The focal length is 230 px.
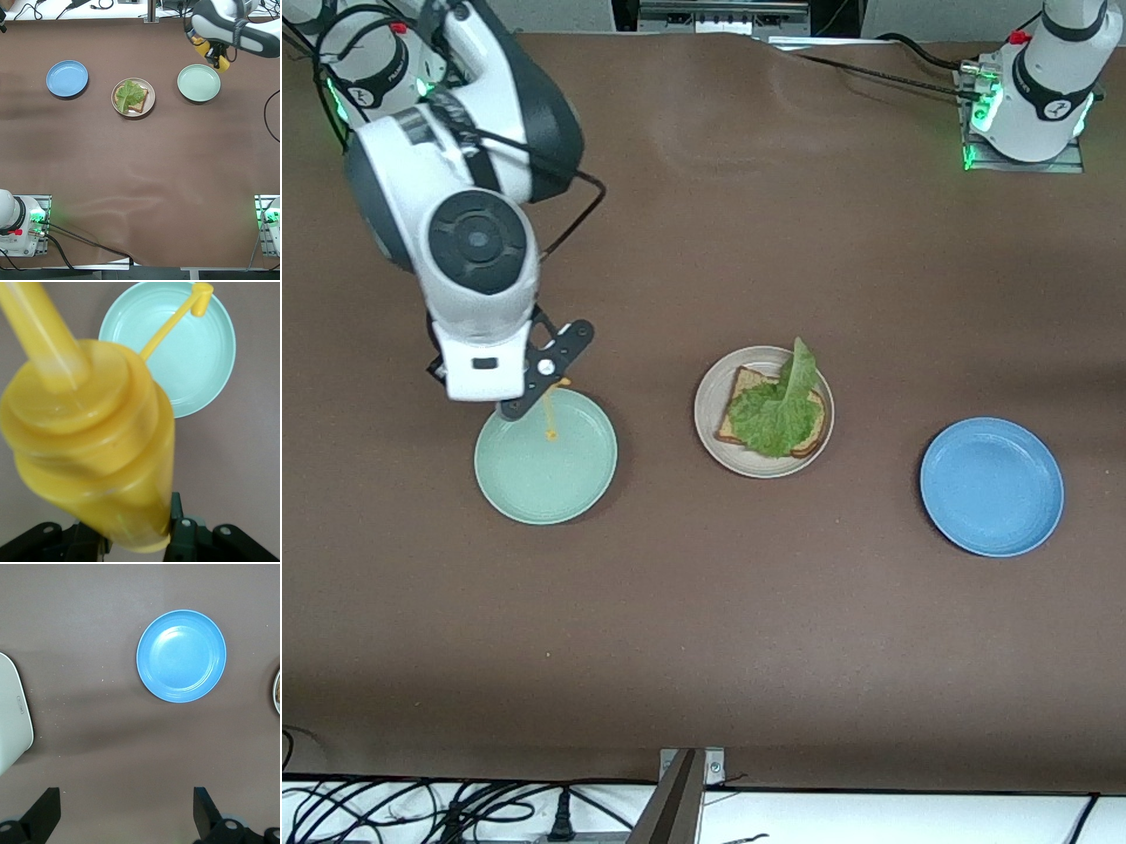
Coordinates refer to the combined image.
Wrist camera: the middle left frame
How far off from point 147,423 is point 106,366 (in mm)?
20

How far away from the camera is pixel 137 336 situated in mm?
335

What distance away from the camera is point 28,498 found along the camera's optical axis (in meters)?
0.502

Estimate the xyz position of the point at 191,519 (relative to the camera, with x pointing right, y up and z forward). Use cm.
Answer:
(2.7, -5.1, 11.6)

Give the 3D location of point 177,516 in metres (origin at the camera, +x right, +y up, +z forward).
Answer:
(0.021, -0.052, 0.123)

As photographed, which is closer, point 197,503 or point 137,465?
point 137,465

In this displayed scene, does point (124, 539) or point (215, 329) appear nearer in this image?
point (124, 539)

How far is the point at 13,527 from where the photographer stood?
21.49 inches

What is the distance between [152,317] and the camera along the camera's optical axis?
1.059ft

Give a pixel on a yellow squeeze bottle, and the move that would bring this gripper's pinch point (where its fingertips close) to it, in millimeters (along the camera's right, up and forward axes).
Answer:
(89, 446), offset (-17, 54, -105)

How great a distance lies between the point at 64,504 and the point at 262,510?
538mm

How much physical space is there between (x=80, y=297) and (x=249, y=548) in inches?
13.78

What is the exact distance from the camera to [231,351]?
0.316m

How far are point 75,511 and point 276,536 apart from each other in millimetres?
619

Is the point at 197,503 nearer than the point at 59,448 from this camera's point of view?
No

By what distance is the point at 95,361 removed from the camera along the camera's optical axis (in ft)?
0.215

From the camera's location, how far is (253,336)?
1.075ft

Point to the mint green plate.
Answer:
(196,358)

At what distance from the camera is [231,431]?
399 mm
